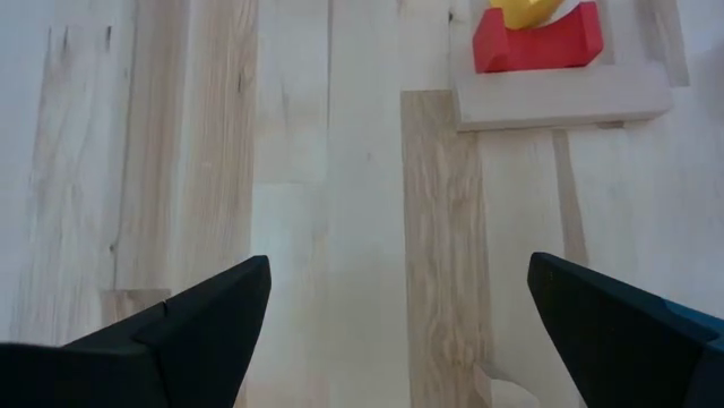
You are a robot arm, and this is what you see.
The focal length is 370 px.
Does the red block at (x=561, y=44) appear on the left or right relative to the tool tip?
right
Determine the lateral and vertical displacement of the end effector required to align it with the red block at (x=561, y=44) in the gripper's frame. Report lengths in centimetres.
10.1 cm to the right and 7.2 cm up
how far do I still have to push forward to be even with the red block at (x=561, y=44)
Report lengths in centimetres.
12.9 cm
